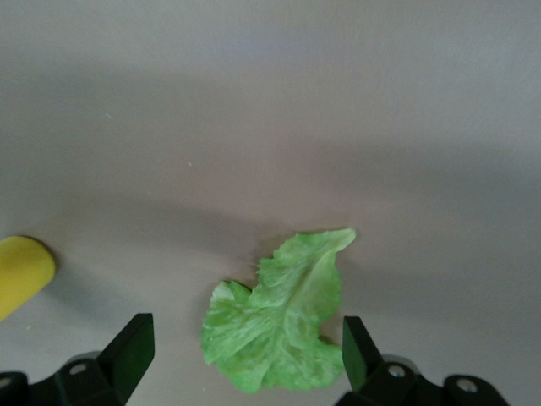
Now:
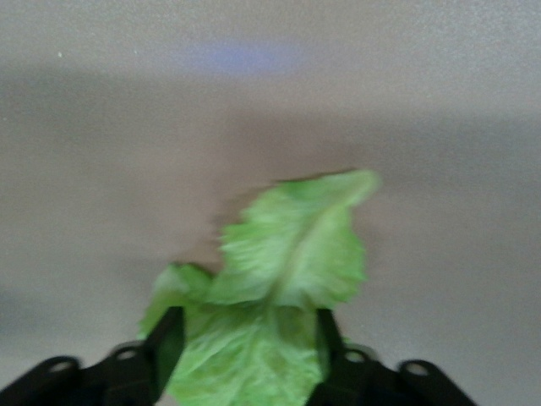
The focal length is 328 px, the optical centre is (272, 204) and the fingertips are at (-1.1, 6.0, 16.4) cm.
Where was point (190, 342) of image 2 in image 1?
[233, 332]
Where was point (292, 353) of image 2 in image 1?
[303, 344]
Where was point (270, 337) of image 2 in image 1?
[288, 332]
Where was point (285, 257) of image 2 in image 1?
[297, 283]
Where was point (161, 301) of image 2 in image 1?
[216, 305]
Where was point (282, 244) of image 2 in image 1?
[296, 272]
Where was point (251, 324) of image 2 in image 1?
[275, 323]
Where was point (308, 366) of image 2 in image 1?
[316, 354]
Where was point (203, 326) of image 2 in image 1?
[242, 322]
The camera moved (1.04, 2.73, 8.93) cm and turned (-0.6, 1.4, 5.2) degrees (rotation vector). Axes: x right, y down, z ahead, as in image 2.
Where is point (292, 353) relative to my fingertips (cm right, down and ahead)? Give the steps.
Same point in image 1: (303, 344)
Lens distortion: small, but the parallax is too slight for a reliable depth
Depth by eye ≈ 15.3 cm
Right of the camera = (x − centre x) × depth ÷ focal length = (292 − 272) × 15.3 ÷ 328 = 0.9 cm
Down from the camera = (y − centre y) × depth ÷ focal length = (353 − 204) × 15.3 ÷ 328 = 7.0 cm
Offset = (right, down, depth) − fingertips = (0.9, 7.0, 15.3) − (-1.1, 6.0, 16.4) = (2.0, 1.0, -1.1) cm
Would the fingertips close on that exact spot? yes
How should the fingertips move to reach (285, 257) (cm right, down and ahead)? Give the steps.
Same point in image 1: (297, 283)
Lens distortion: small, but the parallax is too slight for a reliable depth
Depth by eye ≈ 14.5 cm
Right of the camera = (x − centre x) × depth ÷ focal length = (285 − 272) × 14.5 ÷ 328 = 0.6 cm
Down from the camera = (y − centre y) × depth ÷ focal length = (257 − 204) × 14.5 ÷ 328 = 2.3 cm
Offset = (right, down, depth) − fingertips = (0.6, 2.3, 14.5) − (-1.1, 6.0, 16.4) = (1.7, -3.7, -1.9) cm
Would the fingertips close on that exact spot? no
